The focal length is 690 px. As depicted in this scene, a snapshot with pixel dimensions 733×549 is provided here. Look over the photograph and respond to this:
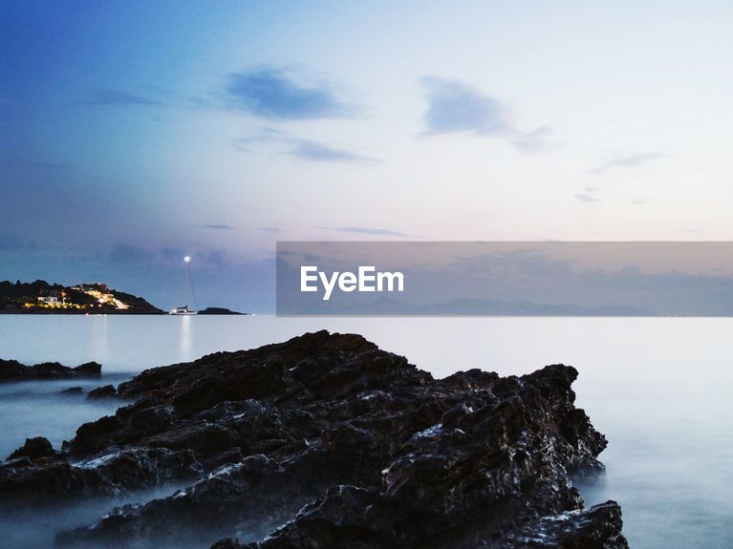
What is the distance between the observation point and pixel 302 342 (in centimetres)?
1859

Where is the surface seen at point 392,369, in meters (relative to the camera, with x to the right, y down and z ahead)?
(0.61, 2.13, 15.33)

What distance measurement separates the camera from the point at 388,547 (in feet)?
18.2

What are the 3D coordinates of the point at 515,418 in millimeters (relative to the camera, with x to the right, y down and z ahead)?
(1510, 1463, 6816)

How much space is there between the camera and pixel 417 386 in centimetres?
1386

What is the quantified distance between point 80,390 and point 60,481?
15.9 meters

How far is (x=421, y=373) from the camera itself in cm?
1522

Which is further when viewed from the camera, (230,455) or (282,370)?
(282,370)

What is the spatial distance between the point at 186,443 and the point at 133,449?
2.67 feet

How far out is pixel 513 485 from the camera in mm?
6191

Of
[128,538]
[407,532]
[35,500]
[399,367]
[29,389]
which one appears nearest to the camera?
[407,532]

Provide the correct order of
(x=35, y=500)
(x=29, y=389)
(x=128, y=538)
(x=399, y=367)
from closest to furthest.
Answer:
(x=128, y=538) → (x=35, y=500) → (x=399, y=367) → (x=29, y=389)

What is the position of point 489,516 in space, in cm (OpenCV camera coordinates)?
(107, 209, 585)

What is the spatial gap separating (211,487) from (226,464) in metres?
1.89

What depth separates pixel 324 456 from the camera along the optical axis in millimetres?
9194

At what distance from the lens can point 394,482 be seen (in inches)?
234

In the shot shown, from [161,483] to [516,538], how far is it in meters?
7.18

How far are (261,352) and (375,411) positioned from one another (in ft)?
30.3

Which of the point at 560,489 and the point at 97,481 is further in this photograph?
the point at 97,481

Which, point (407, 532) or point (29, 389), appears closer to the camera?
point (407, 532)

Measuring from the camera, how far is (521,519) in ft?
18.9

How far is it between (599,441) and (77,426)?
13.6 m

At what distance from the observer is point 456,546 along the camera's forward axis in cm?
546
